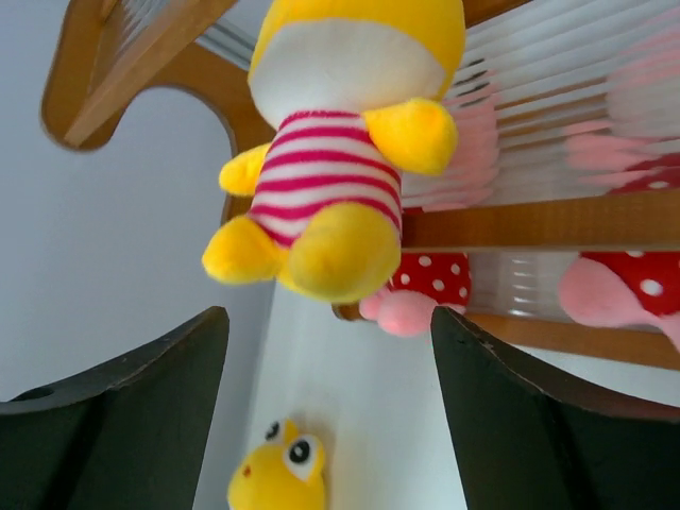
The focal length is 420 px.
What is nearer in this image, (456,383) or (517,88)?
(456,383)

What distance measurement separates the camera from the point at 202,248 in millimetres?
583

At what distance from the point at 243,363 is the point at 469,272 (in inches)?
16.52

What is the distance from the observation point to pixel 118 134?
20.05 inches

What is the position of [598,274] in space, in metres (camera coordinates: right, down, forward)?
(0.135, 0.008, 0.216)

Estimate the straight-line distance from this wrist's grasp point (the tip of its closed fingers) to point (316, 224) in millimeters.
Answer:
43

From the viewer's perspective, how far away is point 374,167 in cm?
18.1

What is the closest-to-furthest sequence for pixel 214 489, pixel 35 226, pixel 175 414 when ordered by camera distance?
pixel 175 414, pixel 35 226, pixel 214 489

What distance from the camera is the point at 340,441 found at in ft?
1.407

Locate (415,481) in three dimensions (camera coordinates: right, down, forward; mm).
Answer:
(66, 193, 357)

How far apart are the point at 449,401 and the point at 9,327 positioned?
503 millimetres

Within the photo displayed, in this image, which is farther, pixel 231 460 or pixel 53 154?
pixel 231 460

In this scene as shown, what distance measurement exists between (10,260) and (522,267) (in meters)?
0.511

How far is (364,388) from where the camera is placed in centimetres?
42.0

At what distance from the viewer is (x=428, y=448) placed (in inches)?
13.98

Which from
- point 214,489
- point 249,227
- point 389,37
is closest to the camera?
point 389,37

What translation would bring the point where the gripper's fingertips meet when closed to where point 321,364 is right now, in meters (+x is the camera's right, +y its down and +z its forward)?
(-0.017, 0.101, 0.326)

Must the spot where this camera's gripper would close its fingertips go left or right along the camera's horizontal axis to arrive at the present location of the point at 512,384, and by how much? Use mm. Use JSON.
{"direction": "right", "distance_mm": 38}

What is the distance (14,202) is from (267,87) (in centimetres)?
39.7

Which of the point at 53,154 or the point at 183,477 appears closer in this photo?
the point at 183,477

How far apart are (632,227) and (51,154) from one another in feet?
1.786

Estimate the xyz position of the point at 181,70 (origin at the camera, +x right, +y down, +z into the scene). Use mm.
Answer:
(-116, -137, 301)

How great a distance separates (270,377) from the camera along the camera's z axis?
53.9 centimetres

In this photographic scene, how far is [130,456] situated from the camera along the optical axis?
7.9 cm

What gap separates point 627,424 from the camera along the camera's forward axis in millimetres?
49

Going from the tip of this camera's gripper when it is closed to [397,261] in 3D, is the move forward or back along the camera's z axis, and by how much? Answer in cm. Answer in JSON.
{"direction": "forward", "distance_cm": 4.1}

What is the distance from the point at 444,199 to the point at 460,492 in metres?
0.230
